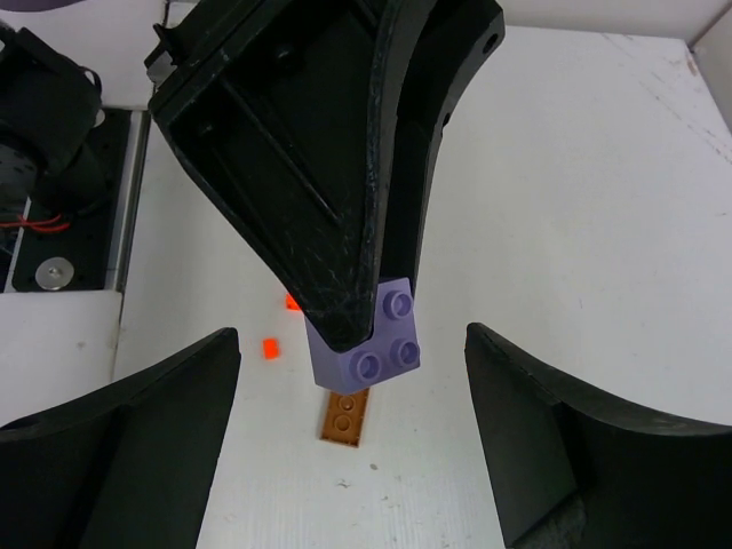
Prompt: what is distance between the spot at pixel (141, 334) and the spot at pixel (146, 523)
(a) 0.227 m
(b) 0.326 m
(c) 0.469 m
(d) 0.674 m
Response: (b)

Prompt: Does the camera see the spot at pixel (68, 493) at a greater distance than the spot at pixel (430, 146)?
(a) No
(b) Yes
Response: (a)

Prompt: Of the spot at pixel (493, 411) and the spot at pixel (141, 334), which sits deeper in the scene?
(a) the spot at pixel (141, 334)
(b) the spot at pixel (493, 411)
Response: (a)

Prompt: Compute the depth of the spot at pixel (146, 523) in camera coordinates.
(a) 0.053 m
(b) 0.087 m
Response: (b)

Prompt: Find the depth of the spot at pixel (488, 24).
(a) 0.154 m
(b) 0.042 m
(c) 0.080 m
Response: (a)

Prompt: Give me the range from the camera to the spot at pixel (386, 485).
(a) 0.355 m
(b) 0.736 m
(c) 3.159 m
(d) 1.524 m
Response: (a)

